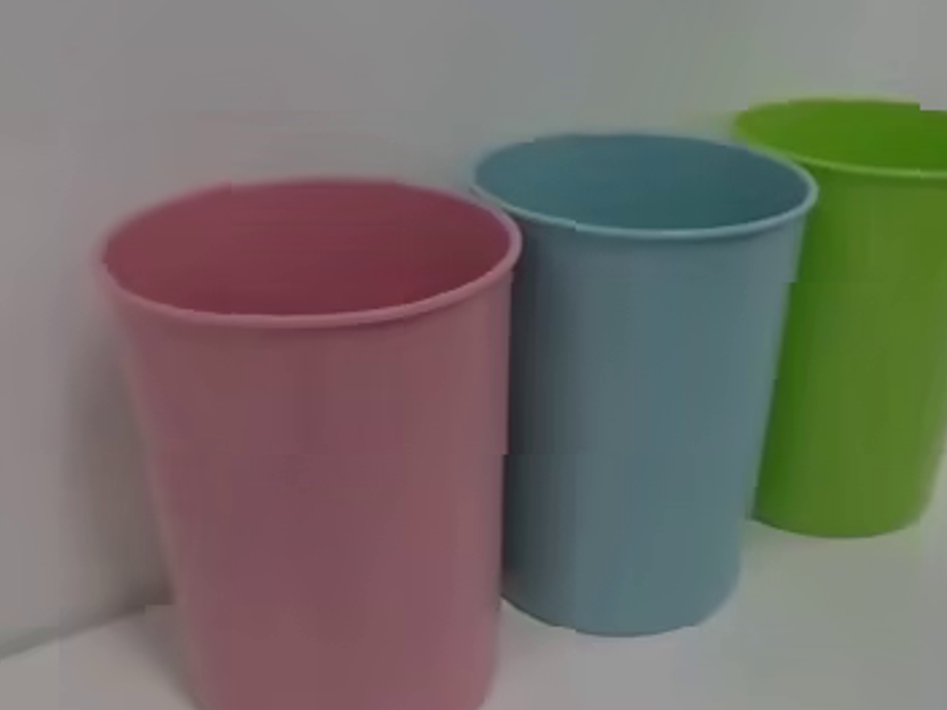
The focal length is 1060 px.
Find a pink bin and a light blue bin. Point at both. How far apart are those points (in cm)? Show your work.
Pink bin: pixel (324, 420), depth: about 37.7 cm
Light blue bin: pixel (647, 313), depth: about 45.7 cm
Difference in the image plane: about 13.3 cm
Depth difference = 45.7 - 37.7 = 8.0 cm
Straight-line distance = sqrt(difference in the image plane^2 + depth difference^2) = sqrt(13.3^2 + 8.0^2) = 15.5 cm
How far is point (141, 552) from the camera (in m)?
0.553
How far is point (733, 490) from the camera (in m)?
0.537
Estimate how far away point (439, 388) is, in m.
0.393
